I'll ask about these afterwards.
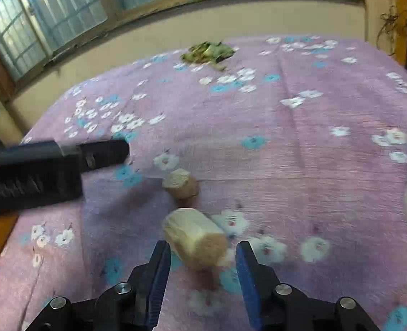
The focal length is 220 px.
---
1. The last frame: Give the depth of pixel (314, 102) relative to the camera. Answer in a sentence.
Pixel (314, 102) lies at roughly 0.232 m from the camera.
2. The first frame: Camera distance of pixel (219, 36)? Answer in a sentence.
In camera coordinates, pixel (219, 36) has a depth of 1.007 m.
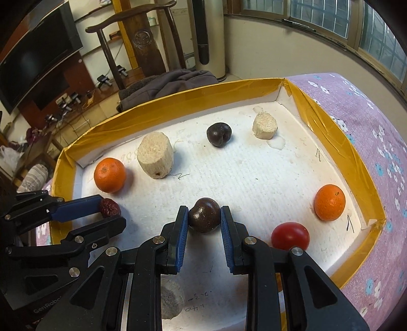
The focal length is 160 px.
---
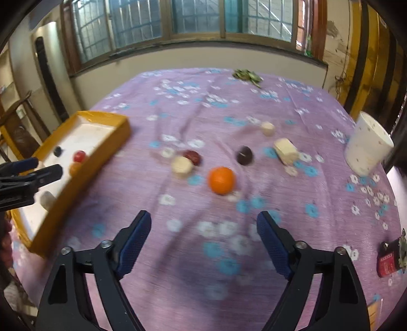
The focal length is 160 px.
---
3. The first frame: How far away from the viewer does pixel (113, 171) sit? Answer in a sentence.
The distance from the camera to pixel (113, 171) is 0.230 m.
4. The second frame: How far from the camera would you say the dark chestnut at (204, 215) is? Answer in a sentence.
In camera coordinates, the dark chestnut at (204, 215) has a depth of 0.112 m.
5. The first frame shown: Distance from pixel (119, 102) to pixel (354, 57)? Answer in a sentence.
The 3D distance between pixel (354, 57) and pixel (119, 102) comes to 0.447 m.
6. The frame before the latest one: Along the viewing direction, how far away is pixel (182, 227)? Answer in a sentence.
In camera coordinates, pixel (182, 227) has a depth of 0.092 m.
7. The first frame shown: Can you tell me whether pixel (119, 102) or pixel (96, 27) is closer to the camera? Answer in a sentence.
Depth-wise, of pixel (119, 102) and pixel (96, 27), the nearer is pixel (119, 102).
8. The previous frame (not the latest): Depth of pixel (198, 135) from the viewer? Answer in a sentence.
The photo places pixel (198, 135) at a depth of 0.174 m.
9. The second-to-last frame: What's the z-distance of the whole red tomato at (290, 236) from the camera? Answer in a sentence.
The distance from the camera to the whole red tomato at (290, 236) comes out to 0.093 m.
